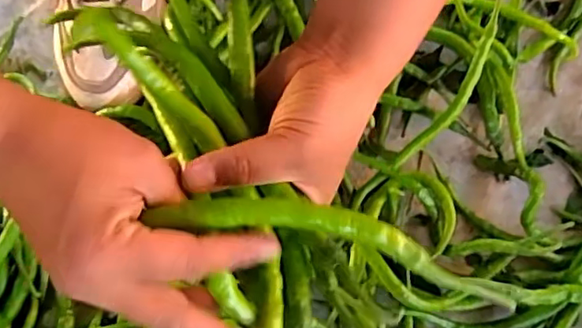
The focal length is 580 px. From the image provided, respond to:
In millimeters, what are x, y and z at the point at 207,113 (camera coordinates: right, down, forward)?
(-44, -26, 306)

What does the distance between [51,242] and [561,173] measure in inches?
17.85

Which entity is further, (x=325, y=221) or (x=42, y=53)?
(x=42, y=53)

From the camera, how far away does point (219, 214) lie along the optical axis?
0.268 meters

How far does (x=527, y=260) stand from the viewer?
0.511 m

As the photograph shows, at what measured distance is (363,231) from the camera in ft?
0.871

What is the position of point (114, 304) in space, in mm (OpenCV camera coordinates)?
(-79, 63, 262)

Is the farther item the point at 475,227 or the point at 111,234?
the point at 475,227

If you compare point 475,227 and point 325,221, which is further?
point 475,227

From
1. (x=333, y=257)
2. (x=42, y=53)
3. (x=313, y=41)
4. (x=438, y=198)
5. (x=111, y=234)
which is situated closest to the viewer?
(x=111, y=234)

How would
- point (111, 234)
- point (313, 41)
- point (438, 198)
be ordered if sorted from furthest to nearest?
1. point (438, 198)
2. point (313, 41)
3. point (111, 234)

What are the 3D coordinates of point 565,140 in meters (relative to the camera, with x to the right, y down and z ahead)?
(0.251, -0.021, 0.535)

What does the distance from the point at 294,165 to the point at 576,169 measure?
0.348 m

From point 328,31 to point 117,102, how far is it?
28.5 centimetres

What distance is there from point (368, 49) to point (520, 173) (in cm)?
27.3

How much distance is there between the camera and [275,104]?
1.045 ft

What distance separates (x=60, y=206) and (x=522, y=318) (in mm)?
403

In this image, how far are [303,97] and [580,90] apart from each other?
0.371m

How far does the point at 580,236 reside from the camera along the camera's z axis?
0.518 metres

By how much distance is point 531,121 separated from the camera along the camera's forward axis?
1.787ft

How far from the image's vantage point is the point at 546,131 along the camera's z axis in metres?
0.537

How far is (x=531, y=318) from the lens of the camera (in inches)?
19.51

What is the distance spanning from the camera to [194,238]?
0.258 m
